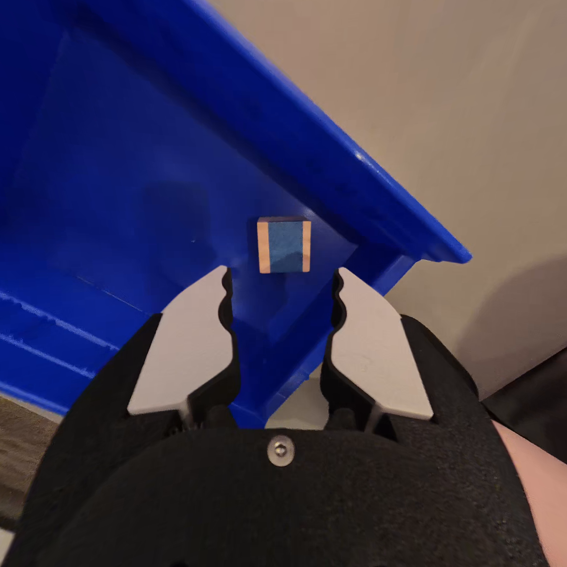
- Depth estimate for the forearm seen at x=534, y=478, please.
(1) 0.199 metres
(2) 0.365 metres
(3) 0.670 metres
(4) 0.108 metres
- 1
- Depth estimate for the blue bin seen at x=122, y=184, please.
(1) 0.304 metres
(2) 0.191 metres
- 2
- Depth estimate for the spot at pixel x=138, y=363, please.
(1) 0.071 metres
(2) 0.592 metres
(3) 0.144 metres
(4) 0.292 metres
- 1
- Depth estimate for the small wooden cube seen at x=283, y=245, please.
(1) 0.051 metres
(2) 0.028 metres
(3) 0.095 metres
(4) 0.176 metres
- 4
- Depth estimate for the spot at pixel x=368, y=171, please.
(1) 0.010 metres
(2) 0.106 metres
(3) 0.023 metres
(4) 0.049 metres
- 2
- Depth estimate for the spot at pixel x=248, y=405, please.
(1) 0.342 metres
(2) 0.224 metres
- 2
